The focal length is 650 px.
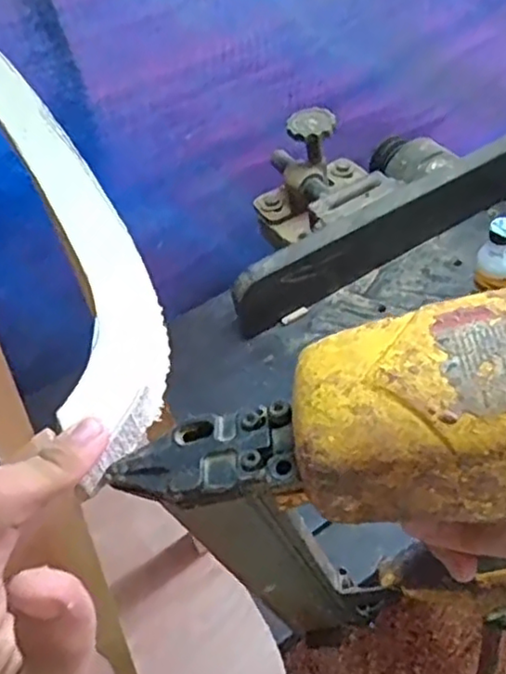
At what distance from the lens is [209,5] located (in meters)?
1.132

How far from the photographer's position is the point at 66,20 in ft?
3.399

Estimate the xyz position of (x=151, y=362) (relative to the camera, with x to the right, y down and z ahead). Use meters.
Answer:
(-0.040, 0.010, 0.269)

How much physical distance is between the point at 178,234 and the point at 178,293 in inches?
5.62

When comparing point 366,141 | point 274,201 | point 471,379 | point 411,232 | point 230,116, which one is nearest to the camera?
point 471,379

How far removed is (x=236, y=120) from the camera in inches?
49.80

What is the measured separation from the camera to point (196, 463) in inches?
8.62

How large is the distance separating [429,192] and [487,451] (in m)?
0.863

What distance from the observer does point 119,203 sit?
52.94 inches

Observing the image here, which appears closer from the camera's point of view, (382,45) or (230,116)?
(230,116)

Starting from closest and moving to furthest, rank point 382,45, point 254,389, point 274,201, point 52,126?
point 52,126
point 254,389
point 274,201
point 382,45

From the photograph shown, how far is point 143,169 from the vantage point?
129.8 centimetres

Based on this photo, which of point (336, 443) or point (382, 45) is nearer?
point (336, 443)

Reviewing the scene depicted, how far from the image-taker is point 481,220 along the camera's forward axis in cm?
103.7

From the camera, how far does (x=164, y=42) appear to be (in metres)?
1.142

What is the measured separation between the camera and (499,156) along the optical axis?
996 millimetres

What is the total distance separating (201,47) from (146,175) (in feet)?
0.882

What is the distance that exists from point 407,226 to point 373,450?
875 millimetres

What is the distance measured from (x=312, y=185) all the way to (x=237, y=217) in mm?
359

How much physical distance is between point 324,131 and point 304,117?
46mm

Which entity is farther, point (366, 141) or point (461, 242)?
point (366, 141)

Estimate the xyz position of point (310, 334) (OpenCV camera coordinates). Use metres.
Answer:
(0.087, -0.004, 0.949)

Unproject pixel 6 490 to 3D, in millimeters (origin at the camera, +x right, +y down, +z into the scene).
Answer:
(-71, 44, 197)
